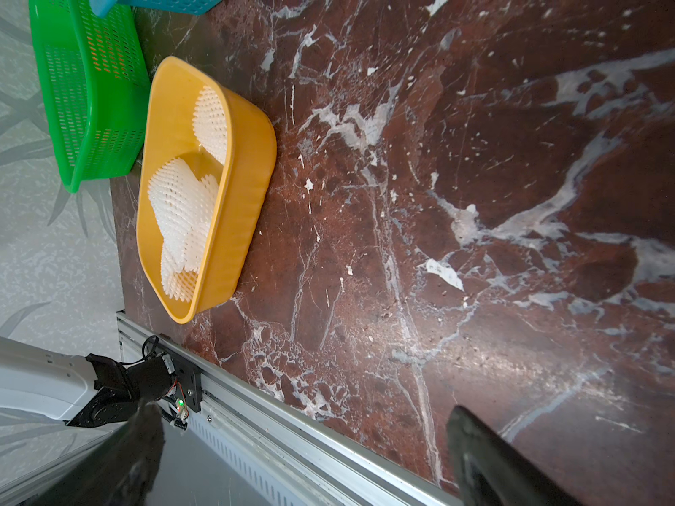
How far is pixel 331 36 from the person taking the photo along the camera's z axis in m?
0.231

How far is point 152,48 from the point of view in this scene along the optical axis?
402 millimetres

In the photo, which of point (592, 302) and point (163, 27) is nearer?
point (592, 302)

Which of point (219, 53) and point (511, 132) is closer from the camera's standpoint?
point (511, 132)

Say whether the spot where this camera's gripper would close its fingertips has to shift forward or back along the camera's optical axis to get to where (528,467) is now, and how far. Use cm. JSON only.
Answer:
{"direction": "back", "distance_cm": 2.1}

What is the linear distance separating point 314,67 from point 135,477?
27.0 centimetres

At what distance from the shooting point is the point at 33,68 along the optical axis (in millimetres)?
513

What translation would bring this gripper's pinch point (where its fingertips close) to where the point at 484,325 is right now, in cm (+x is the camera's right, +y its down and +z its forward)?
(10.3, -0.8, 9.9)

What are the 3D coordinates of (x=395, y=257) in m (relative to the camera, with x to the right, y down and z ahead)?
(0.041, 0.003, 0.221)

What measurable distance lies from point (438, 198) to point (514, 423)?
139mm

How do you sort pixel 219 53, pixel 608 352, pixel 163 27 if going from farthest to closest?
pixel 163 27 > pixel 219 53 > pixel 608 352

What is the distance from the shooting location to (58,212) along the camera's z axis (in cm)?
55.5

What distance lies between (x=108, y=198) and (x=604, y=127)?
837 millimetres

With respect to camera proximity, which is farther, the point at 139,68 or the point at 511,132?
the point at 139,68

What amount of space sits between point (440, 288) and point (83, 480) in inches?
7.75

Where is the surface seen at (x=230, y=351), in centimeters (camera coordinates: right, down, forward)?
(-14.6, 12.3, 36.6)

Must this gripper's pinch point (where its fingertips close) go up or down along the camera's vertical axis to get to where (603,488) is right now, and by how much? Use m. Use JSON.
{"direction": "down", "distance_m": 0.066}

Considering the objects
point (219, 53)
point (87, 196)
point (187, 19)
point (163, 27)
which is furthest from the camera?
point (87, 196)

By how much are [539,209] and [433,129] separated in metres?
0.076

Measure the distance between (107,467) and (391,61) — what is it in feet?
0.802

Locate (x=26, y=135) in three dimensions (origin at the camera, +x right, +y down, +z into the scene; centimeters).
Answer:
(-64.2, -22.7, 50.8)

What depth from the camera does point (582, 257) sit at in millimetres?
165

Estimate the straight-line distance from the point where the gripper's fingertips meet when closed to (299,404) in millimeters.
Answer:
230

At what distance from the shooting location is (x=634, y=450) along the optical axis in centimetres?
16.2

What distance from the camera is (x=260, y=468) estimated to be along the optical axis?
0.348 meters

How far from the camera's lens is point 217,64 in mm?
316

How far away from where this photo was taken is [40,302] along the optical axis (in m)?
0.536
